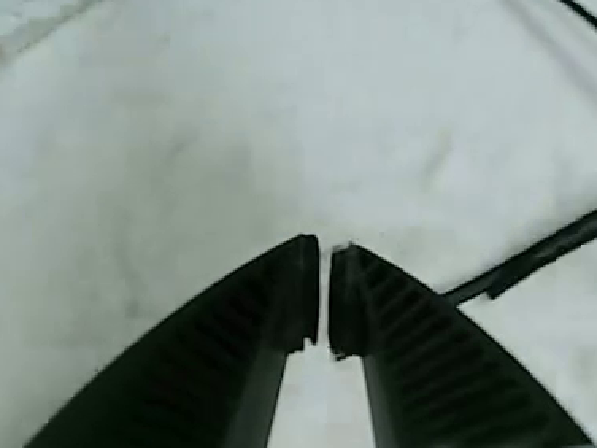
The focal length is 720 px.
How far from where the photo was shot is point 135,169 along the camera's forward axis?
262 mm

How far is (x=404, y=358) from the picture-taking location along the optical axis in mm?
105

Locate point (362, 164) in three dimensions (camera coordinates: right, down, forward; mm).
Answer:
(22, -20, 247)

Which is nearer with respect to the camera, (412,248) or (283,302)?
(283,302)

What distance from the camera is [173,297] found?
24.4cm

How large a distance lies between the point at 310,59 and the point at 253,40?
25 millimetres

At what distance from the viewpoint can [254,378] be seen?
104 mm

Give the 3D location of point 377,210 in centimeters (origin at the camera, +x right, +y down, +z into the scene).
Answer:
(2.6, -0.4, 24.2)

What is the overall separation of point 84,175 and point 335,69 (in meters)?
0.10

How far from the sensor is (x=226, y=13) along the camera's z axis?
0.909 ft

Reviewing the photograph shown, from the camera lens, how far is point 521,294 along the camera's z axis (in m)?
0.23

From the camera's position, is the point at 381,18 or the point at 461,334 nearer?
the point at 461,334

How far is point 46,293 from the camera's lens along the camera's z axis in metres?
0.25

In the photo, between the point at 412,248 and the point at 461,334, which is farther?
the point at 412,248

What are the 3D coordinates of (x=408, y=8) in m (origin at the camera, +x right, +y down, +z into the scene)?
(0.041, -0.081, 0.263)

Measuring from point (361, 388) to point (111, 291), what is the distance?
89 mm

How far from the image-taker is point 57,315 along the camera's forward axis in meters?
0.25

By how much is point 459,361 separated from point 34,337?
0.18 meters

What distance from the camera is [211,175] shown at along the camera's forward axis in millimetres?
256

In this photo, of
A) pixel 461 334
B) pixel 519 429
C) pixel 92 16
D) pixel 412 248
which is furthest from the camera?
pixel 92 16

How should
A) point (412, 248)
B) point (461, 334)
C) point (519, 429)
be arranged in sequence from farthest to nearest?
point (412, 248) → point (461, 334) → point (519, 429)

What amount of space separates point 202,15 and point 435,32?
0.09m

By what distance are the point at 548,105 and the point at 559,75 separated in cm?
1.3
